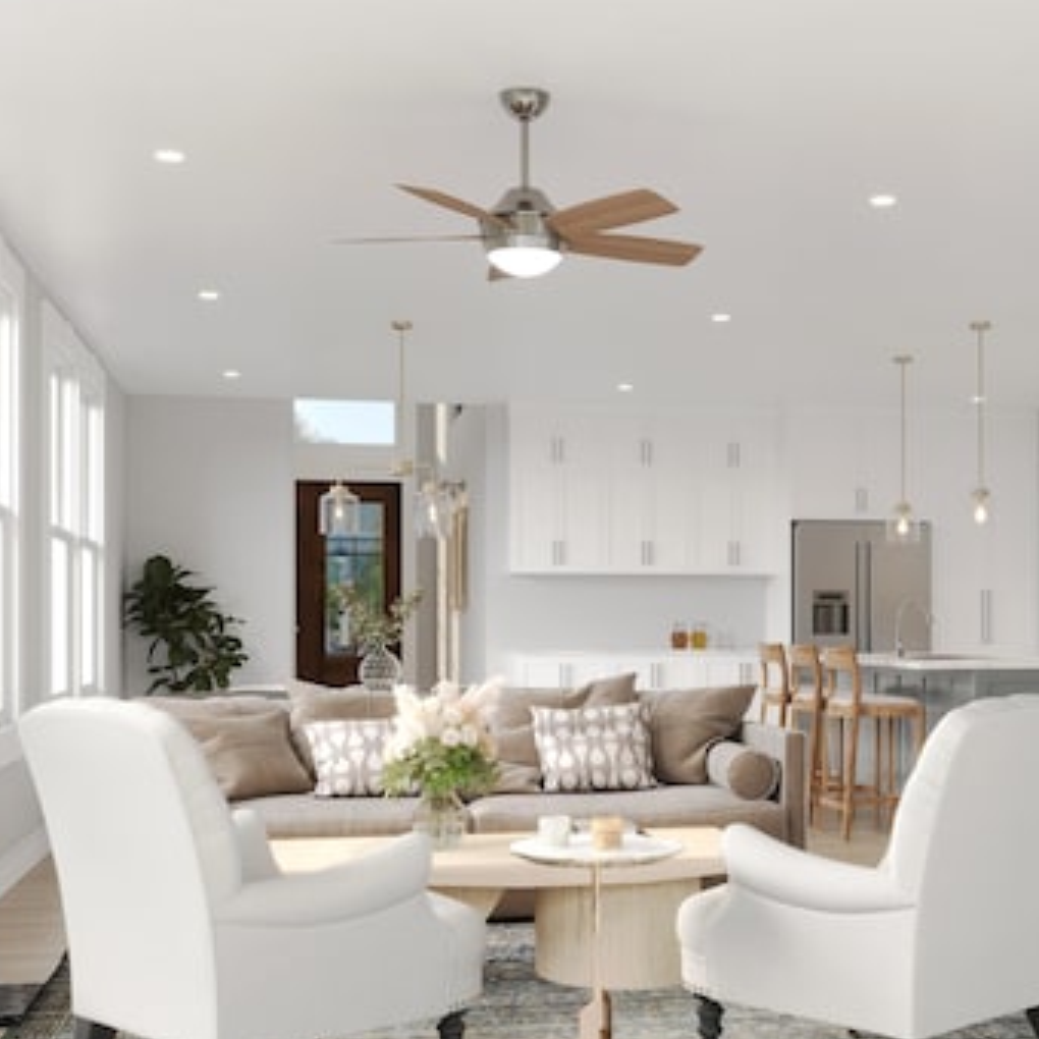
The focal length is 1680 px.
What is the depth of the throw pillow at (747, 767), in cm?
633.2
